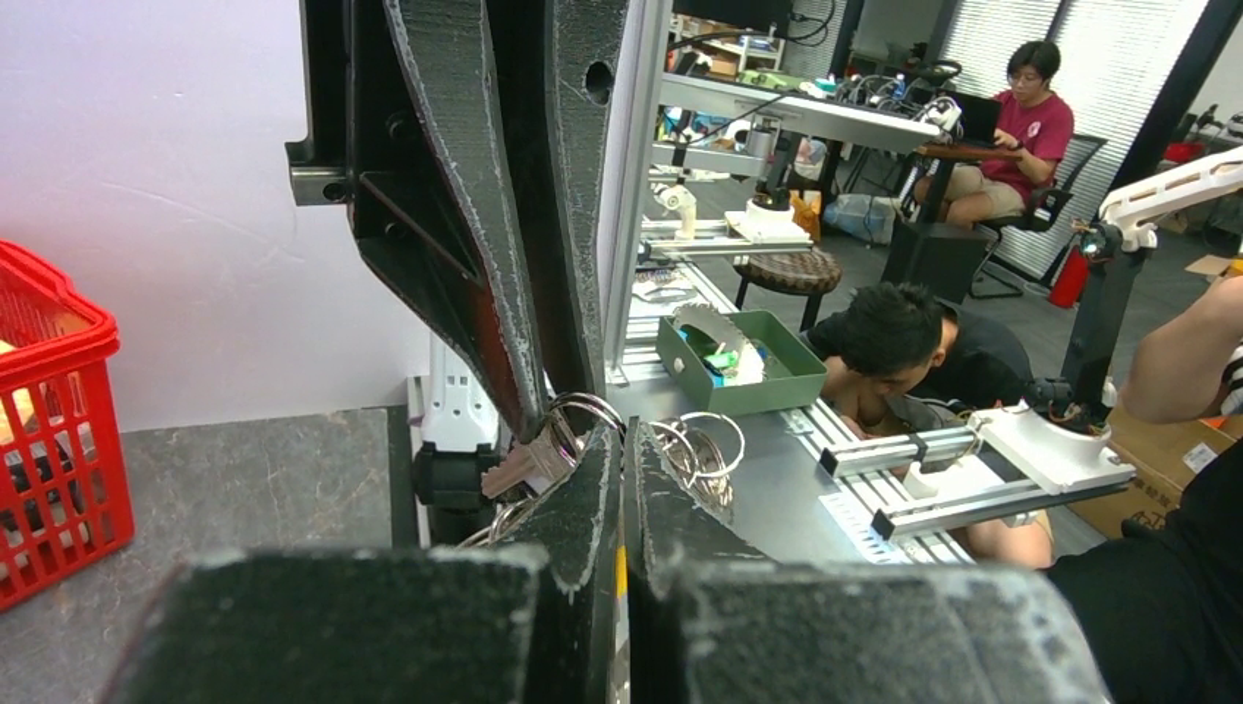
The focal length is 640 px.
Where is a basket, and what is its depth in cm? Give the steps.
Location: (66, 514)
Edge pixels: (66, 277), (66, 575)
Size in the image = 575 − 277 = 298 px
Actual size ≈ 26.1 cm
Distance from the camera = focal length × actual size ÷ size in the image = 640 × 26.1 ÷ 298 = 56.1 cm
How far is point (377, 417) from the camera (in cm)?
80.8
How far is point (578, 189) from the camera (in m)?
0.146
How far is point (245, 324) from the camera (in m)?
0.759
